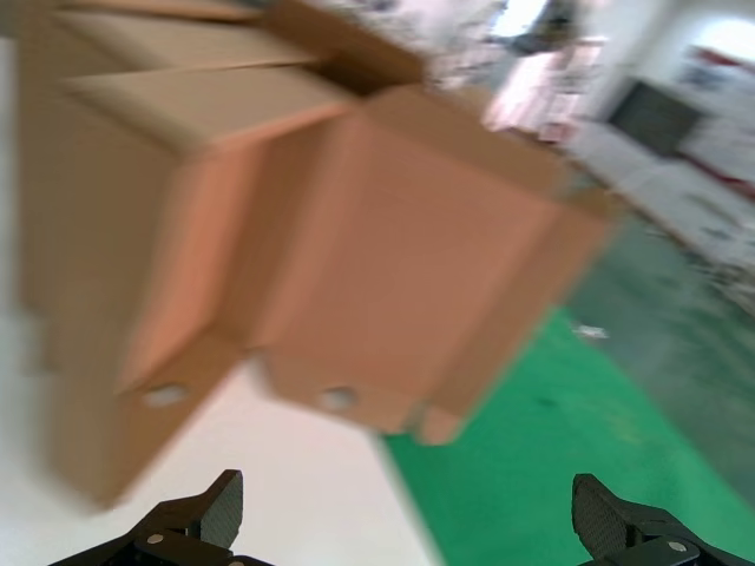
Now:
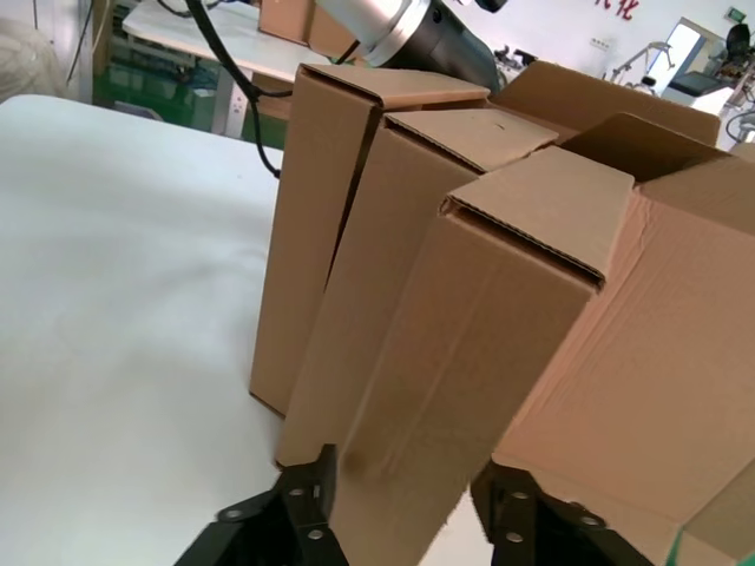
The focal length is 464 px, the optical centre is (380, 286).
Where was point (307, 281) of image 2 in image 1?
[35, 184]
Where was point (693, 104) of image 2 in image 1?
[520, 64]
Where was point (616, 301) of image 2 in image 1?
[348, 211]
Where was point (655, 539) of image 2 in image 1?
[393, 412]
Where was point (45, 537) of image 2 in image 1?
out of view
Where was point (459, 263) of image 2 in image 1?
[83, 138]
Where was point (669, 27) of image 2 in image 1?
out of view
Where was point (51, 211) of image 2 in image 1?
out of view
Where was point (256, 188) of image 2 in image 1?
hidden
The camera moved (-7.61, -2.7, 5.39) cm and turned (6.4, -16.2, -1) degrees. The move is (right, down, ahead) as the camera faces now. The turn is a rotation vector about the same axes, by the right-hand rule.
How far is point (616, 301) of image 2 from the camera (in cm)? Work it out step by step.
Same point in image 1: (348, 211)
Lens distortion: small
With the camera's turn undone = (348, 211) rotated by (-6.4, 16.2, 1) degrees = (481, 263)
Disparity in x = 481 - 616 = -135 px
Pixels from centre = 481 - 380 = 101 px
Depth = (focal length * move right - pixels from centre * move ahead) / disparity = (464 * (-7.61) - 101 * 5.39) / (-135) = (-3531.04 - 544.39) / (-135) = -4075.43 / (-135) = 30.2 cm
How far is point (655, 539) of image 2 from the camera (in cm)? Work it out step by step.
Same point in image 1: (393, 412)
Lens distortion: small
With the camera's turn undone = (393, 412) rotated by (-6.4, 16.2, 1) degrees = (529, 479)
Disparity in x = 529 - 655 = -126 px
Pixels from centre = 529 - 380 = 149 px
Depth = (focal length * move right - pixels from centre * move ahead) / disparity = (464 * (-7.61) - 149 * 5.39) / (-126) = (-3531.04 - 803.11) / (-126) = -4334.15 / (-126) = 34.4 cm
